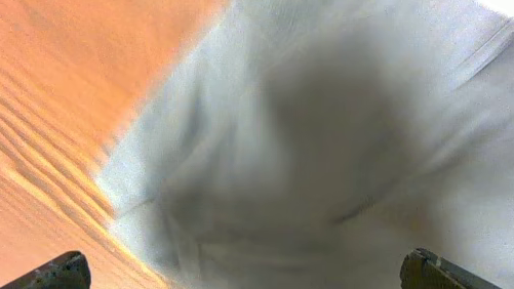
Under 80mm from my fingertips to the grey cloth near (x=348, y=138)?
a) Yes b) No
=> b) No
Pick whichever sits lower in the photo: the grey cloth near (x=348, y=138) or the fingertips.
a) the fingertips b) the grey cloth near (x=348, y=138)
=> a) the fingertips
